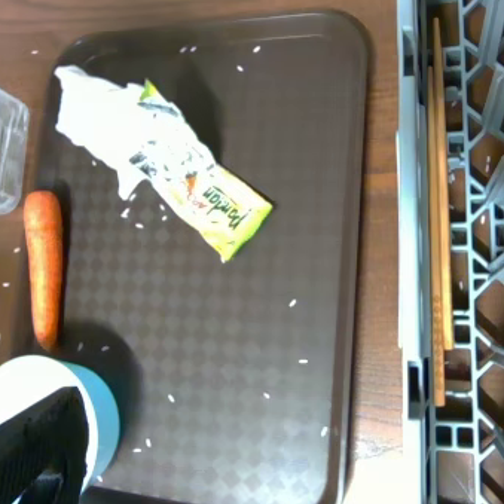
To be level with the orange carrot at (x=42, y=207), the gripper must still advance 12.5 in.
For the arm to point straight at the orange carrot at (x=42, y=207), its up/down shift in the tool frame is 2.7 in down.
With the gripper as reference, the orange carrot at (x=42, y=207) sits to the left.
